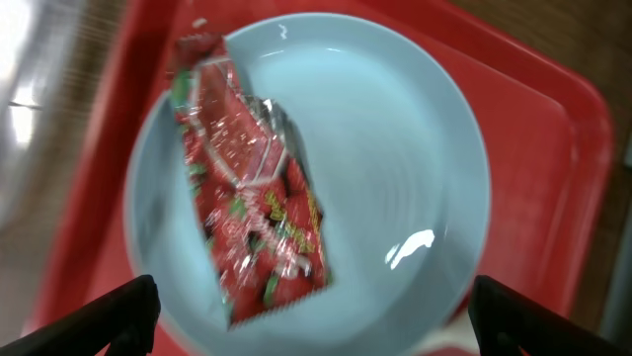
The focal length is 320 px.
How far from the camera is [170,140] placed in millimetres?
148

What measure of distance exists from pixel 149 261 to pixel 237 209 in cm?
4.4

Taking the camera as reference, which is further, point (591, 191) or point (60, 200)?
point (591, 191)

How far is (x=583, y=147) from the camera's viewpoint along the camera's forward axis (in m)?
0.224

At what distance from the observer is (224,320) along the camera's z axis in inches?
6.35

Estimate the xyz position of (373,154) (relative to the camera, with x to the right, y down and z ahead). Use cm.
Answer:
(3.2, -1.4, 18.2)

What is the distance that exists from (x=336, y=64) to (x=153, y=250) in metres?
0.128

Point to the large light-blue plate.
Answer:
(396, 148)

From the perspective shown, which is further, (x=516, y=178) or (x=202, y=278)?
(x=516, y=178)

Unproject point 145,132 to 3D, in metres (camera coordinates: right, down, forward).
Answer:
(-0.072, -0.020, 0.135)

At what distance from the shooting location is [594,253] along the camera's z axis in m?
0.246

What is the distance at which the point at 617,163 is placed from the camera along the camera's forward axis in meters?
0.246

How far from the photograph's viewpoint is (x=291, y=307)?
0.174 metres

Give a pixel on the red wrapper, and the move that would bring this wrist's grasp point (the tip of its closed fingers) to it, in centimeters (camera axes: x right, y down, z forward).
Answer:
[247,188], offset (-3.2, -2.9, 5.8)

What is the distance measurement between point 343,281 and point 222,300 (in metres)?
0.066

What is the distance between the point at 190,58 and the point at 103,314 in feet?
0.347

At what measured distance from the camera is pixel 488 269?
215mm

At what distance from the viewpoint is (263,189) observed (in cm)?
15.6

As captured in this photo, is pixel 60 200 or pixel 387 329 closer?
pixel 60 200
